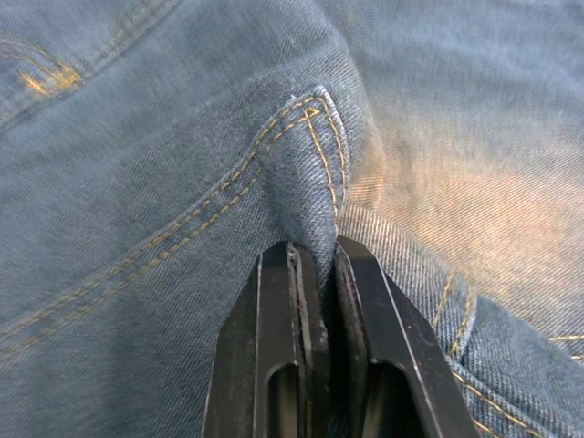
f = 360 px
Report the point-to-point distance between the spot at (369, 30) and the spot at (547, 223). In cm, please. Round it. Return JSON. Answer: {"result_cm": 9}
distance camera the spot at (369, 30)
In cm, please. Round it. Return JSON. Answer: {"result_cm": 13}
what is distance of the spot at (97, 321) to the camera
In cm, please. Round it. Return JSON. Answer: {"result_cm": 10}
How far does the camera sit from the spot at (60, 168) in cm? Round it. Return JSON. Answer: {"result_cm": 13}
